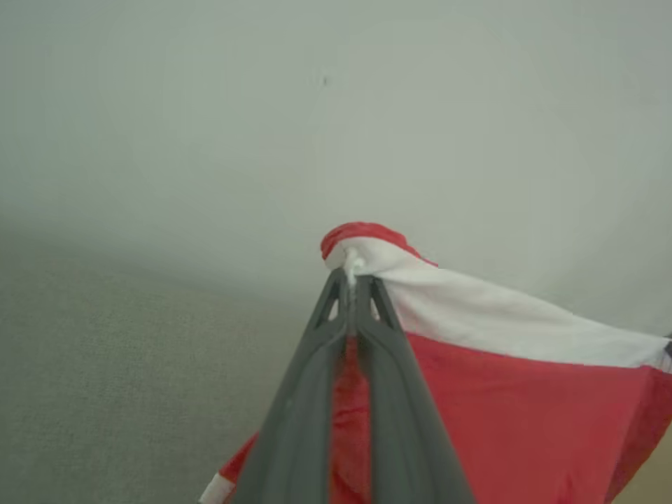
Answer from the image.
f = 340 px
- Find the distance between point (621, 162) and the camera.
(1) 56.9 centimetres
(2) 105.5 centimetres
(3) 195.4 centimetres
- 1
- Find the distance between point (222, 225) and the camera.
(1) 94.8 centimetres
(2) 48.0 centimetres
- 2
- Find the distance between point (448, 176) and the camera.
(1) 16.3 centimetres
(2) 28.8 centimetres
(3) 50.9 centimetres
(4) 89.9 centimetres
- 3
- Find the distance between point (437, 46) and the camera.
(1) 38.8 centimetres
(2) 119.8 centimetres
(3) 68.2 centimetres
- 1
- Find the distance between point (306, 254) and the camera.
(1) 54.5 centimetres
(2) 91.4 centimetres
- 1
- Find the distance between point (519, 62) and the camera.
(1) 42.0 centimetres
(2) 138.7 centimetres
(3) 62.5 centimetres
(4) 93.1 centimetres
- 1
